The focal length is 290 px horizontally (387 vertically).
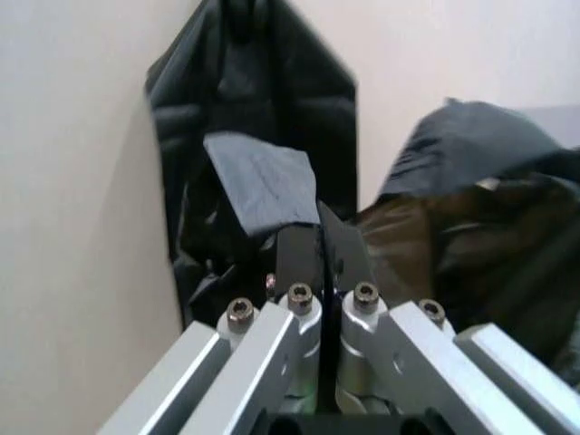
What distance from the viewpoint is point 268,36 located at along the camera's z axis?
37.0 cm

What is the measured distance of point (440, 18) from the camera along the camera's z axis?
559 millimetres

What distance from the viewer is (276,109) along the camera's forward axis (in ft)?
1.293

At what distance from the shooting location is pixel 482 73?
25.06 inches

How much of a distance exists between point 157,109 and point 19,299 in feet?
0.724

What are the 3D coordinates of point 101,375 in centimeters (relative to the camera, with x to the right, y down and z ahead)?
(-23.8, 14.9, 36.8)

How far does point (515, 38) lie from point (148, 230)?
831mm

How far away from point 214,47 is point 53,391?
362mm

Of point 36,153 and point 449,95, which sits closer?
point 36,153

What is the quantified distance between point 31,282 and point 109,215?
0.309 ft

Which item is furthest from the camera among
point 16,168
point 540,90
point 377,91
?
point 540,90

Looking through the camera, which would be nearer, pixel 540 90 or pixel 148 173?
pixel 148 173

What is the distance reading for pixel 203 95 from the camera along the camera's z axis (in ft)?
1.120

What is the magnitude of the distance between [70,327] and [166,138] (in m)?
0.207

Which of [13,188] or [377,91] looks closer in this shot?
[13,188]

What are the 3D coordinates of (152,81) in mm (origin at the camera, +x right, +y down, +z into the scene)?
(-142, -108, 303)

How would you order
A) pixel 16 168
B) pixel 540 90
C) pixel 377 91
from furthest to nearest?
pixel 540 90, pixel 377 91, pixel 16 168

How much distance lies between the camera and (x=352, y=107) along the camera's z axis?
1.265 ft

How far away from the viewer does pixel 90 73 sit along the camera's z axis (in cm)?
32.4

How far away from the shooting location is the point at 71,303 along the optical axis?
340 millimetres

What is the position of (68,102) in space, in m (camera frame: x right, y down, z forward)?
(-0.242, -0.096, 0.318)

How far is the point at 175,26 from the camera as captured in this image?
352 mm

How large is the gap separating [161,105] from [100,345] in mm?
237
